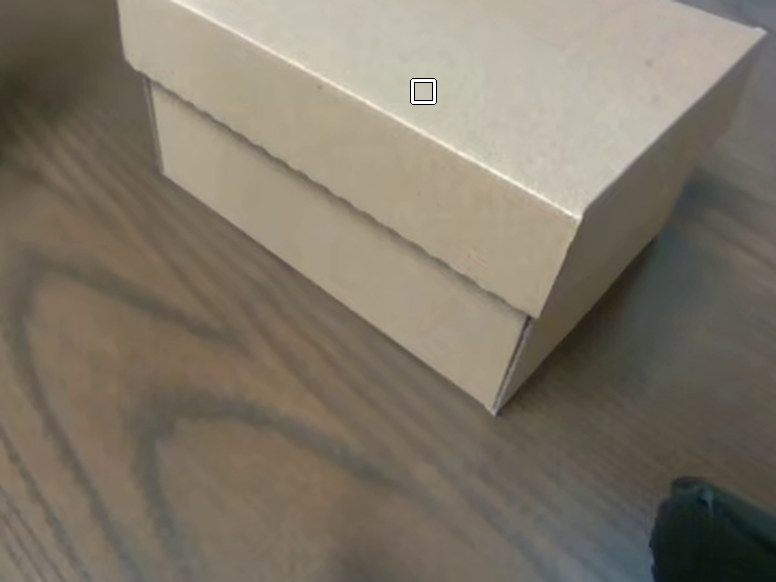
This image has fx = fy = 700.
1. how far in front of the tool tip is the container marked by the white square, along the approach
That'd be 143 mm.
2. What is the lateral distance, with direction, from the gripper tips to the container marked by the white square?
Estimate: 34 mm to the right.
